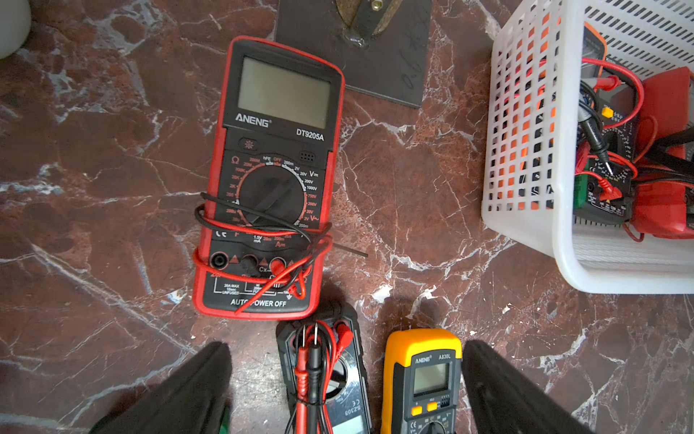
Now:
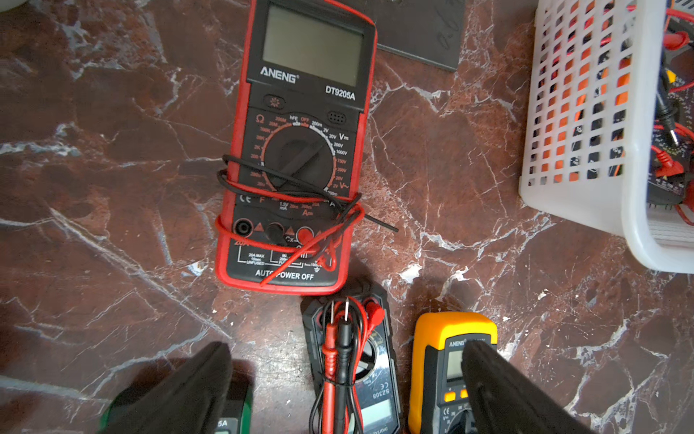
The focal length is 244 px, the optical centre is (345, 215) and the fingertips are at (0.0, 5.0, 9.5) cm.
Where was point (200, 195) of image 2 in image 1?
[179, 227]
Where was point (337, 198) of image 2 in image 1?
[307, 231]
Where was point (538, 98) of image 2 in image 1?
[494, 131]
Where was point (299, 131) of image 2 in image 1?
[272, 170]
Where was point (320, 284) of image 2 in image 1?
[292, 310]
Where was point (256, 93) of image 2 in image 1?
[232, 137]
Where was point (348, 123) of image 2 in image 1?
[318, 161]
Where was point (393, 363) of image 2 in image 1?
[364, 380]
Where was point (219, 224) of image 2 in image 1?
[197, 257]
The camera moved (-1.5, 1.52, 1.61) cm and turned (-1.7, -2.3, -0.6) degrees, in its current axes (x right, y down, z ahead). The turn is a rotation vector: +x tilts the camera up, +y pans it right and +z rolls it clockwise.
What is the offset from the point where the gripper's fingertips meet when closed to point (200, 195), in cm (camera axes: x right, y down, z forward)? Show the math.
In image 1: (179, 227)
Lens distortion: small, but non-square pixels can throw off triangulation
Depth ≈ 17.5 cm
Right of the camera = (x - centre x) * depth / focal length = (200 - 345) * 17.5 / 244 = -10.4 cm
Down from the camera = (y - centre y) * depth / focal length = (195 - 215) * 17.5 / 244 = -1.4 cm
From the fingertips = (right, down, depth) - fingertips = (-10.4, -1.4, 17.5) - (0.0, 5.0, 9.5) = (-10.4, -6.4, 8.0) cm
Between the fingers? no
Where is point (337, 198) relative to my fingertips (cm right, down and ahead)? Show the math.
In image 1: (307, 231)
Lens distortion: small, but non-square pixels can throw off triangulation
Depth ≈ 15.8 cm
Right of the camera = (x - centre x) * depth / focal length = (337 - 345) * 15.8 / 244 = -0.5 cm
Down from the camera = (y - centre y) * depth / focal length = (198 - 215) * 15.8 / 244 = -1.1 cm
From the fingertips = (right, down, depth) - fingertips = (-0.5, -1.1, 15.8) - (0.0, 5.0, 9.5) = (-0.5, -6.1, 6.3) cm
Between the fingers? no
